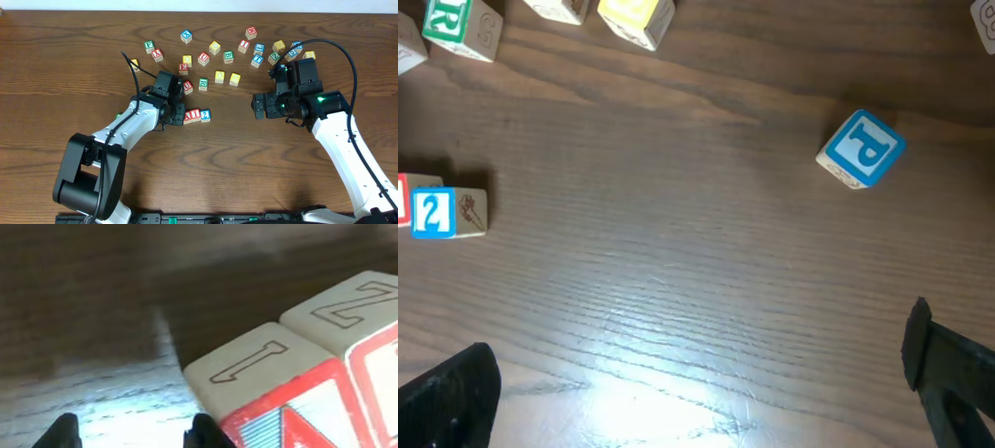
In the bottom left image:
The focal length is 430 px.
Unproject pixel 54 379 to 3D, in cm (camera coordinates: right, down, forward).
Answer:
(-3.7, 1.1, 10.9)

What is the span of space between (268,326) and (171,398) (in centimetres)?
3.2

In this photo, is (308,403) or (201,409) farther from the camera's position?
(201,409)

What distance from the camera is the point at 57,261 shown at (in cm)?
10.1

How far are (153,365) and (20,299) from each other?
1.51 inches

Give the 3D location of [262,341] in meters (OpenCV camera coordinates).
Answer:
(0.015, 0.001, 0.111)

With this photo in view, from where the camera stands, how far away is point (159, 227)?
0.106 metres

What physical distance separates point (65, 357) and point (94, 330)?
0.010 metres

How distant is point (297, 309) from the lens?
0.389 ft

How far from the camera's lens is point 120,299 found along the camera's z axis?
0.109 m

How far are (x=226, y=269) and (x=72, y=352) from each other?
0.045m

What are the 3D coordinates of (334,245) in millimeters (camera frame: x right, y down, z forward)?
(36, -25, 122)

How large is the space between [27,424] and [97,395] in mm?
20

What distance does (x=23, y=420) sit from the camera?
0.110 metres

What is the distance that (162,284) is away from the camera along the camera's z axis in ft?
0.363

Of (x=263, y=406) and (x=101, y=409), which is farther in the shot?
(x=101, y=409)

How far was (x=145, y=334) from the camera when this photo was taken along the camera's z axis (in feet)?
0.371

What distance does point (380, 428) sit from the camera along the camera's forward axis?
0.102 meters

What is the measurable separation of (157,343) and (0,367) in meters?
0.041

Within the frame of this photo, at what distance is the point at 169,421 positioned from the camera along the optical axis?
12.2 cm

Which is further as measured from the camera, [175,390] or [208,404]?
[175,390]
